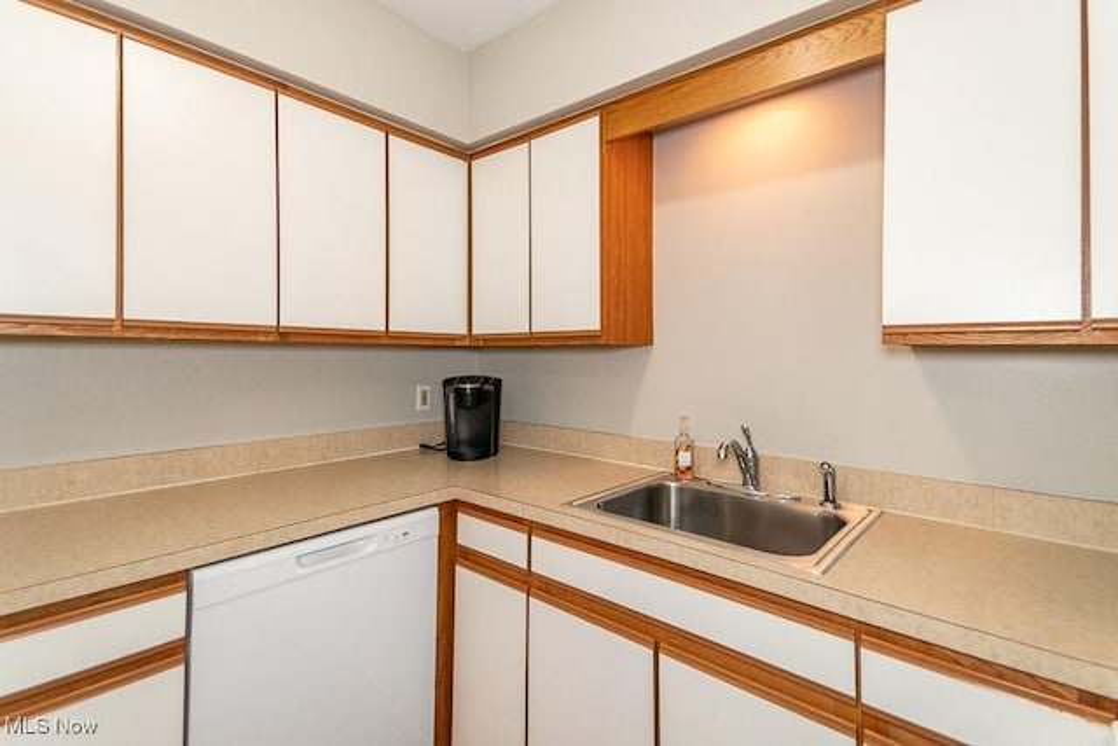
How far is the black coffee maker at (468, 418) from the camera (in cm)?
204.7
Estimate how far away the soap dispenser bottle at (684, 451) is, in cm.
175.3
